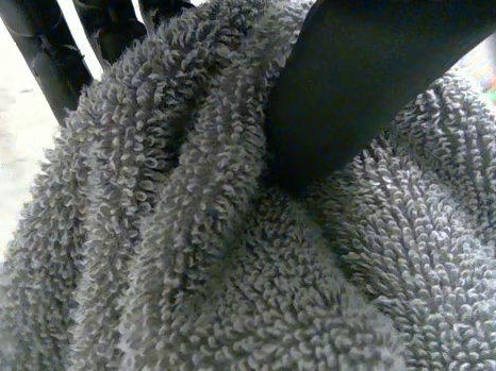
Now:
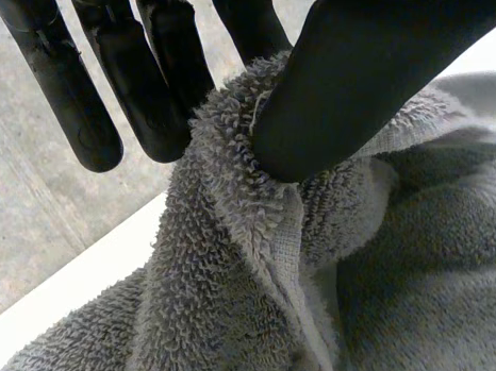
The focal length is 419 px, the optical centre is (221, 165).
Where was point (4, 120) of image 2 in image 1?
[14, 219]
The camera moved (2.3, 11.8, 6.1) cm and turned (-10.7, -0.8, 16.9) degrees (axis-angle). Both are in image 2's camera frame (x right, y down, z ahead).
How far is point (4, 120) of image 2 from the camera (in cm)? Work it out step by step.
Same point in image 1: (14, 219)
Lens distortion: small
With the camera's turn undone = (14, 219) rotated by (10.7, 0.8, -16.9) degrees = (38, 197)
Disparity in y = 197 - 120 = 77 px
Pixels from centre = 197 - 165 = 32 px
Depth = (focal length * move down - pixels from centre * move ahead) / disparity = (419 * 11.8 - 32 * 6.1) / 77 = (4944.2 - 195.2) / 77 = 4749 / 77 = 61.7 cm
